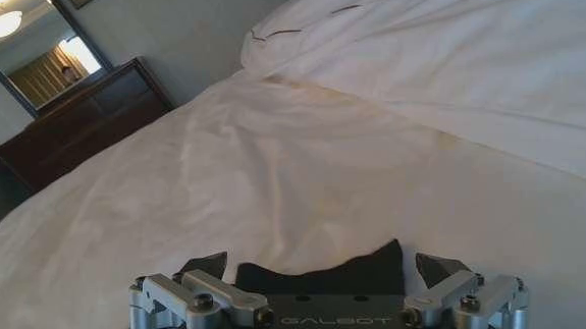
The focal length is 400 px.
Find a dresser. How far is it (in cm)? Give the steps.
Pixel: (105, 110)
Edge pixels: (8, 168), (155, 78)
Size in the image = √((155 − 8)² + (168 − 78)²) = 172 px
True size ≈ 115.6 cm
Distance = focal length × true size ÷ size in the image = 400 × 115.6 ÷ 172 = 268.8 cm
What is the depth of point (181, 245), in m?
0.459
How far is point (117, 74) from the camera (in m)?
2.726
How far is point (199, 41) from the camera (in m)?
3.241
